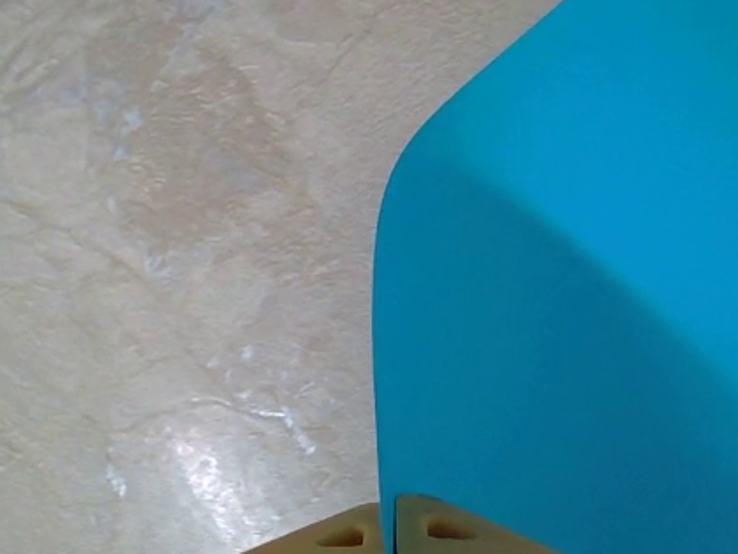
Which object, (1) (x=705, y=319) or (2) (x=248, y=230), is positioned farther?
(2) (x=248, y=230)

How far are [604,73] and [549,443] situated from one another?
0.07 metres

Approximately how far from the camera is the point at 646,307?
0.375 ft

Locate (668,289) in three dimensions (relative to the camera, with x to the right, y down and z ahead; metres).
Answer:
(0.050, 0.002, 0.114)

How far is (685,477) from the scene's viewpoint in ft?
0.35

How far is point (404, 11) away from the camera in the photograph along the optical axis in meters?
0.15

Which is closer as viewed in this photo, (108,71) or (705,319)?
(705,319)

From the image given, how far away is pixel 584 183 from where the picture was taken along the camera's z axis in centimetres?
12.3

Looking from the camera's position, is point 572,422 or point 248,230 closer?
point 572,422

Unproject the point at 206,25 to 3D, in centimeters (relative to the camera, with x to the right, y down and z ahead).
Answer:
(-3.8, -5.9, 16.5)

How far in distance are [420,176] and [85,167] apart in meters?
0.08

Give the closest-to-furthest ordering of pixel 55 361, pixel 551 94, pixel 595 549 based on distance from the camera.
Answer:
1. pixel 595 549
2. pixel 551 94
3. pixel 55 361

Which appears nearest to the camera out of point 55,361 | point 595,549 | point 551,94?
point 595,549

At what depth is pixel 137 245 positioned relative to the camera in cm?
15.5

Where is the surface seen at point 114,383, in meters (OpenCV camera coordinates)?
(-0.054, 0.022, 0.148)

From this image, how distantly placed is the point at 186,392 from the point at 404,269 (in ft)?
0.17

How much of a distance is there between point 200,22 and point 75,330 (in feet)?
0.25

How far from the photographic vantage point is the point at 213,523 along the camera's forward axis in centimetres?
13.3

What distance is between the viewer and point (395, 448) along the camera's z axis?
0.12 meters

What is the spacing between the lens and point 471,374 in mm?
123

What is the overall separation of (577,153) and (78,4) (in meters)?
0.13

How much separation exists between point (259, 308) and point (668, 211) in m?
0.08

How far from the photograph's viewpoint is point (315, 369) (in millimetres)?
134
